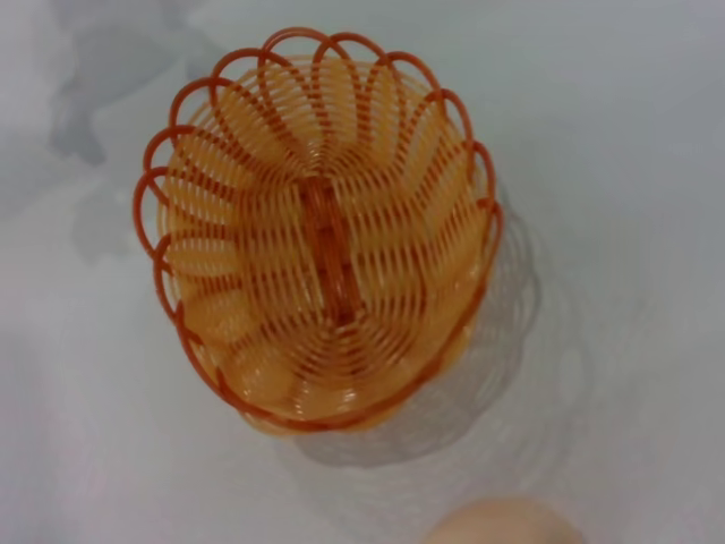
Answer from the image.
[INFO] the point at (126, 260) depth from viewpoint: 33 centimeters
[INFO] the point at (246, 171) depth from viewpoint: 31 centimeters
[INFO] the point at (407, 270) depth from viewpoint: 27 centimeters
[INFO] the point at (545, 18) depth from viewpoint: 37 centimeters
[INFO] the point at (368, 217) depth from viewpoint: 29 centimeters
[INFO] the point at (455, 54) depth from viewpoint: 36 centimeters
